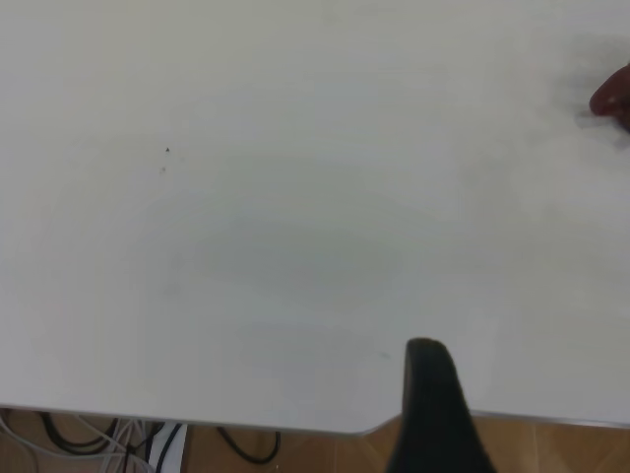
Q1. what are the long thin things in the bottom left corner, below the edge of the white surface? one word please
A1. cables

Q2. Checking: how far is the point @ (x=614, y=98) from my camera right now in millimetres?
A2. 543mm.

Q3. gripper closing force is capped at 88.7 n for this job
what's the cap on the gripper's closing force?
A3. the closing force is capped at 88.7 n.

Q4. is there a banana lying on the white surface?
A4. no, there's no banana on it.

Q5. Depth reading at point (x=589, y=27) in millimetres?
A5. 635mm.

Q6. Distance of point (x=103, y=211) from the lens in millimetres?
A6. 517mm.

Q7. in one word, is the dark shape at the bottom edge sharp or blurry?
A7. blurry

